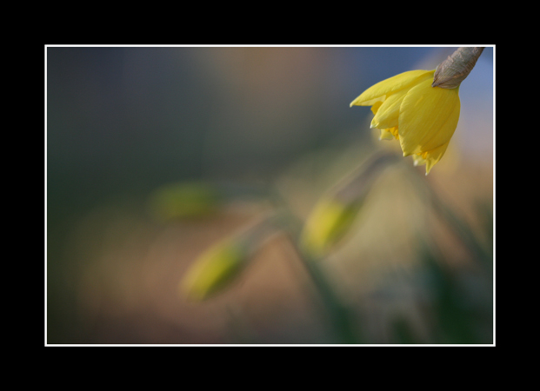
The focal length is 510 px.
farther from camera: the dried sheath on bud near (456, 68) or the green stem near (319, 280)?
(A) the dried sheath on bud
(B) the green stem
B
Could you tell me the width of the blurred yellow bud near (226, 259)?
(A) 1.7 centimetres
(B) 4.5 centimetres
(C) 2.7 centimetres
A
Measure the width of the daffodil bud near (420, 107) from the image.
(A) 2.6 centimetres
(B) 1.2 centimetres
(C) 5.7 centimetres
(D) 0.6 centimetres
A
Depth estimate for the yellow petal near (389, 87), please.
(A) 31.9 centimetres
(B) 127.1 centimetres
(C) 16.0 centimetres
(D) 63.7 centimetres
C
How wide do my fingers need to spread to hold the green stem near (319, 280)?
0.6 centimetres
I'm curious how wide the dried sheath on bud near (456, 68) is.
0.8 centimetres
